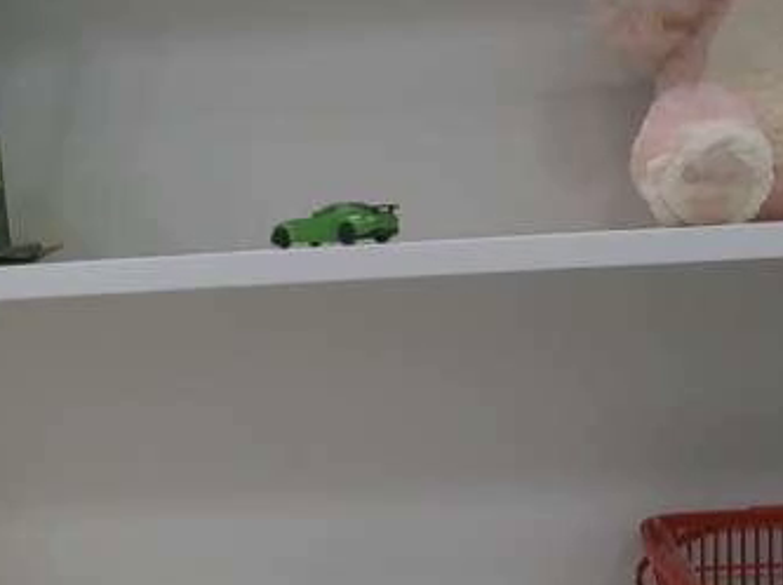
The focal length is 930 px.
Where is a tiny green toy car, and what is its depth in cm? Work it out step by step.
Pixel: (342, 224)
Edge pixels: (277, 227), (397, 221)
Apparent size = sqrt((397 - 277)^2 + (227 - 221)^2) = 120 px
True size: about 7.4 cm
Distance = focal length * true size / apparent size = 930 * 7.4 / 120 = 57.4 cm
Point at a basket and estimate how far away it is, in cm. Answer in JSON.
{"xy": [746, 576], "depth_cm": 74.8}
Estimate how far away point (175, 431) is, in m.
0.764
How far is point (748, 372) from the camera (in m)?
0.731
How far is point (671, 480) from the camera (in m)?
0.751
